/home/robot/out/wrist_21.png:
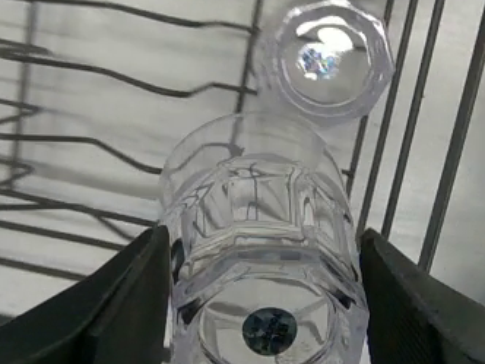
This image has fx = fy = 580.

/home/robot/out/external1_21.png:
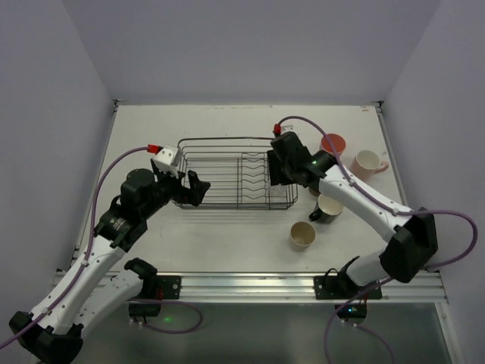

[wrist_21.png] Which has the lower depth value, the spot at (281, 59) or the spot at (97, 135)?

spot at (281, 59)

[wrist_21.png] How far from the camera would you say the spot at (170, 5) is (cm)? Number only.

28.9

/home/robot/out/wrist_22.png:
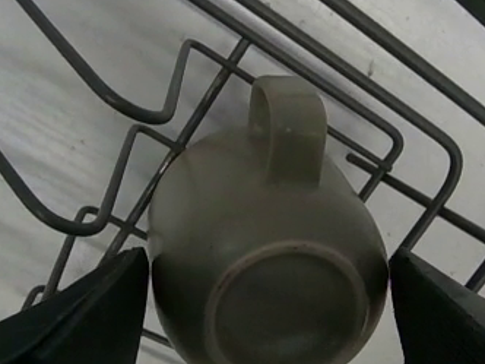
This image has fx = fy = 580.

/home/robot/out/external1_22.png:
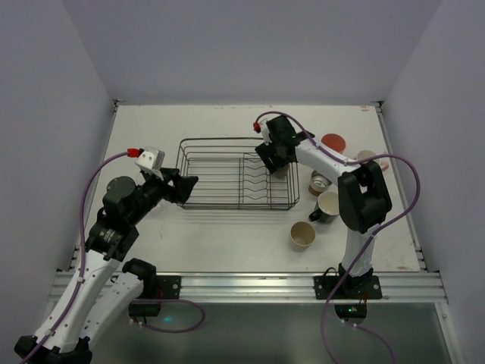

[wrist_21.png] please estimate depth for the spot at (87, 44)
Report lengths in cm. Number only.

29.8

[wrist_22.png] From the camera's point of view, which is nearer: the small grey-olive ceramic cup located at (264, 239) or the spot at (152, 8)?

small grey-olive ceramic cup located at (264, 239)

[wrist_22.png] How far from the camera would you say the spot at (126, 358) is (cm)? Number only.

11.9

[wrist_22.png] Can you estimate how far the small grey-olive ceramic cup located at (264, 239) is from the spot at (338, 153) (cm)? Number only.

9.4

